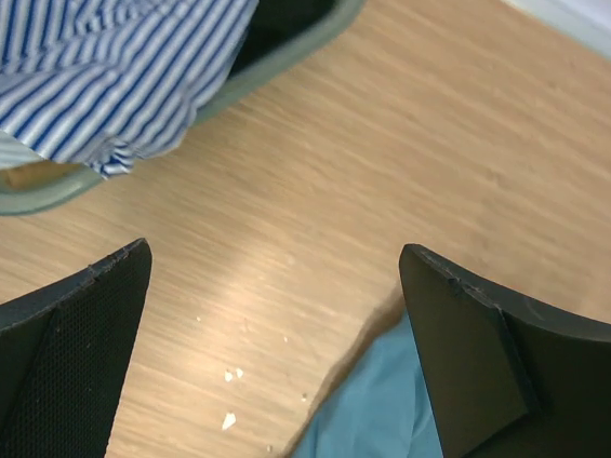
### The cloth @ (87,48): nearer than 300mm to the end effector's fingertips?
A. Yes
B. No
A

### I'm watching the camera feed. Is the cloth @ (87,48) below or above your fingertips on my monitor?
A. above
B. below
A

